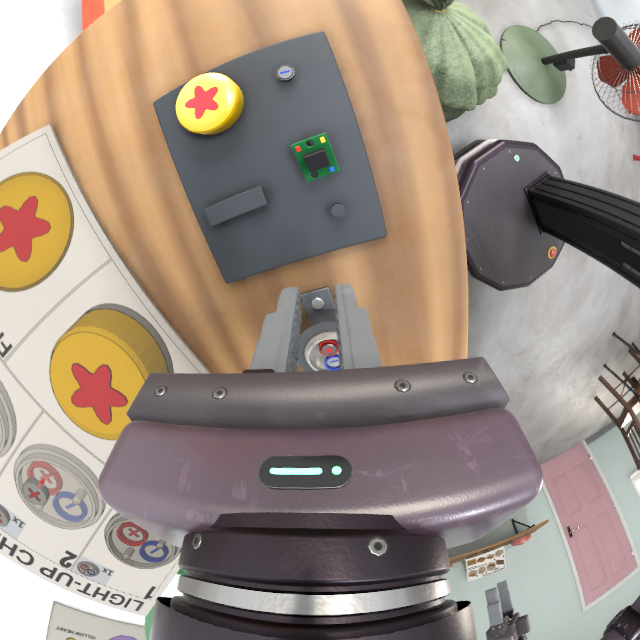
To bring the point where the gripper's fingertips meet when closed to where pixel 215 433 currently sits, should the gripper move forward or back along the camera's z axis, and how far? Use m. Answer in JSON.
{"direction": "back", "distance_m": 0.104}

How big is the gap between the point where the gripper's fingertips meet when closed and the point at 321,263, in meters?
0.052

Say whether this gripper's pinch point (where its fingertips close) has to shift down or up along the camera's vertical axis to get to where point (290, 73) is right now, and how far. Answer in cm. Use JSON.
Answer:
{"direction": "up", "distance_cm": 14.3}

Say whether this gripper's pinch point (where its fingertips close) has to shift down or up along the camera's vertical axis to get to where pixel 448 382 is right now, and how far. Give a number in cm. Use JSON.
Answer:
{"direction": "down", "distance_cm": 2.9}

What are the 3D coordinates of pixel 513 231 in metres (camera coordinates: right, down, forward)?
(0.614, -0.281, 0.693)

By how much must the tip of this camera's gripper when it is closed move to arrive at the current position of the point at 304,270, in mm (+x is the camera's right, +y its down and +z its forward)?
(-11, -26, 45)

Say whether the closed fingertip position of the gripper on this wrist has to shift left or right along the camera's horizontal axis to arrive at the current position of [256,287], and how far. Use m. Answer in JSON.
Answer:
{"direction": "left", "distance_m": 0.050}

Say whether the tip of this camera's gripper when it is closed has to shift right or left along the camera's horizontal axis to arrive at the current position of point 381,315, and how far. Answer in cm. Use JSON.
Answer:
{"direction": "right", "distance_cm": 5.4}

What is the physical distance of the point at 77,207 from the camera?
0.156 m

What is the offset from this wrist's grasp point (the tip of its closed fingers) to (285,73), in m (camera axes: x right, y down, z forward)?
(-0.020, -0.143, -0.040)

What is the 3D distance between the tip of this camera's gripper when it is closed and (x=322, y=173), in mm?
84

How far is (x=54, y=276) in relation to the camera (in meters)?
0.145

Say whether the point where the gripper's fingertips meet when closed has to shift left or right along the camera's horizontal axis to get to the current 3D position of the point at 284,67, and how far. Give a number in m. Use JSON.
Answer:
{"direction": "left", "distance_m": 0.021}

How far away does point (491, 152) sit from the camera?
1.883 feet

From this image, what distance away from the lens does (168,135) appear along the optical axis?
0.473 ft

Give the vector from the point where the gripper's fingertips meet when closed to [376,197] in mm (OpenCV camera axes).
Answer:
(40, -72, 10)

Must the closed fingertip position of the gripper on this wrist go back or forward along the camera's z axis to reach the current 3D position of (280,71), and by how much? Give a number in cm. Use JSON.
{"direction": "back", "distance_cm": 4.1}

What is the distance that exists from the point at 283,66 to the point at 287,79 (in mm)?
10
